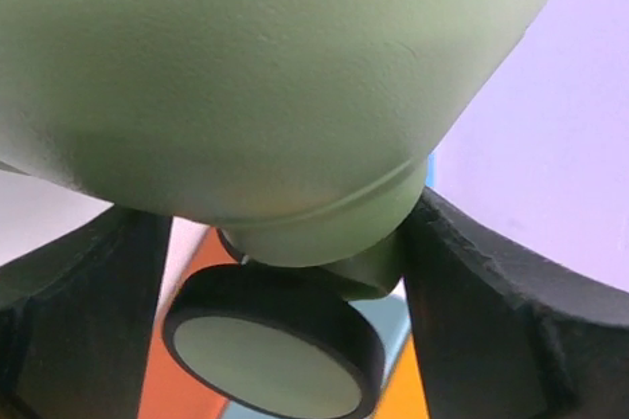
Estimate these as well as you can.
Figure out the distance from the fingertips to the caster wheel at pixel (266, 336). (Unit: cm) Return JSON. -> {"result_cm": 4.1}
